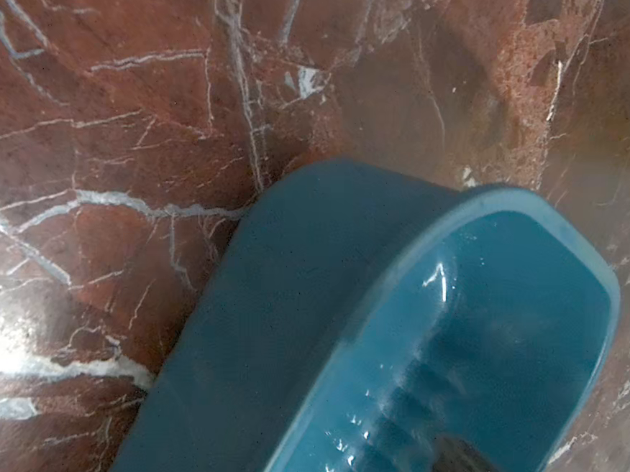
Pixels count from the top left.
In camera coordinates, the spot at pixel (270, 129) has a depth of 6in.
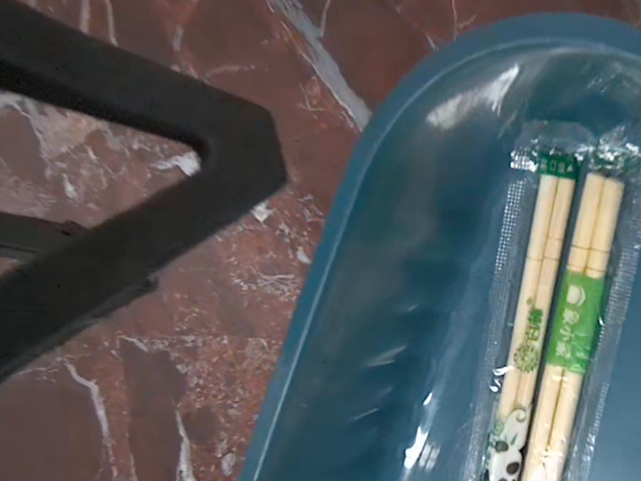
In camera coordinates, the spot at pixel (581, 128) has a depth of 7in.
